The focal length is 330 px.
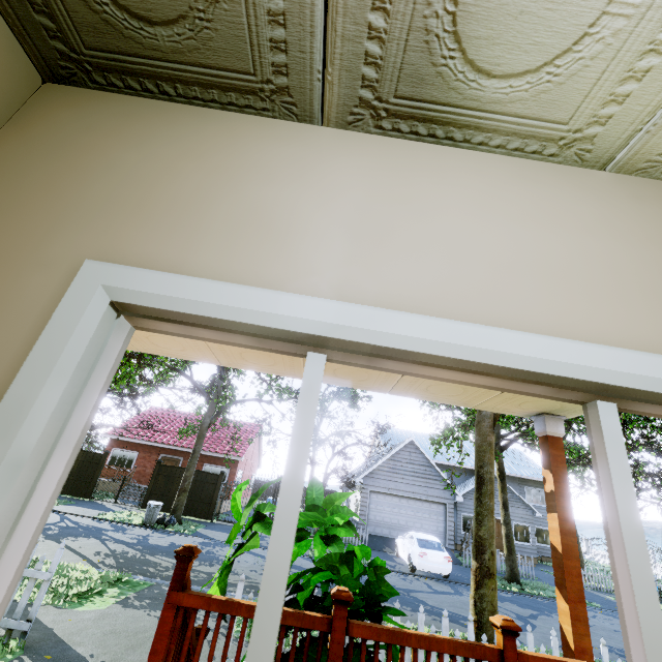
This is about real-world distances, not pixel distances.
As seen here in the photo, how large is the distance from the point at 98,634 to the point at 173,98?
7.53 meters

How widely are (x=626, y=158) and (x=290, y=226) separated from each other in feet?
3.75

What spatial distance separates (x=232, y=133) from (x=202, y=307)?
26.6 inches

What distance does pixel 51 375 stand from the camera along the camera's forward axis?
0.73 meters

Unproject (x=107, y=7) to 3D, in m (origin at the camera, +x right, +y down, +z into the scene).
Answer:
(-0.65, -0.93, 0.95)

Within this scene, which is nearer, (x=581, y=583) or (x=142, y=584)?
(x=581, y=583)

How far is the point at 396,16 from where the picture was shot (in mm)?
872

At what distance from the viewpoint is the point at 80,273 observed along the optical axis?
841mm

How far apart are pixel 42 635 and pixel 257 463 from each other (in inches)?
1179

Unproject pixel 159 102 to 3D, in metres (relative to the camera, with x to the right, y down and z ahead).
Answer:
(-0.60, -0.81, 1.17)

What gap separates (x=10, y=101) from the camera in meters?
1.08

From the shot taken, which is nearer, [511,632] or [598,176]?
[598,176]

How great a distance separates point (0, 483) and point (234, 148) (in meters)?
1.05

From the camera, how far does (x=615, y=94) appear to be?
0.95m

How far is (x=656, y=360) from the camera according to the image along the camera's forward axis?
833 mm

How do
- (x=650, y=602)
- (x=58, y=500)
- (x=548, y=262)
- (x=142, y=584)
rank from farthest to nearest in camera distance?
1. (x=58, y=500)
2. (x=142, y=584)
3. (x=548, y=262)
4. (x=650, y=602)

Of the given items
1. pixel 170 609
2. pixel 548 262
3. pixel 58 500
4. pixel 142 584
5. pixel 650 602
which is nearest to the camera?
pixel 650 602

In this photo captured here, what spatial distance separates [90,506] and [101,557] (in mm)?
9764

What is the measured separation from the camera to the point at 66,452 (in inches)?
28.8

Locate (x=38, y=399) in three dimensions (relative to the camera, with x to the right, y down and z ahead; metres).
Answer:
(-0.62, 0.15, 0.71)

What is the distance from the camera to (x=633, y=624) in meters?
0.66

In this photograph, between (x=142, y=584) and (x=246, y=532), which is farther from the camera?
(x=142, y=584)

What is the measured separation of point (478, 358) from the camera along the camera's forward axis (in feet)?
2.68
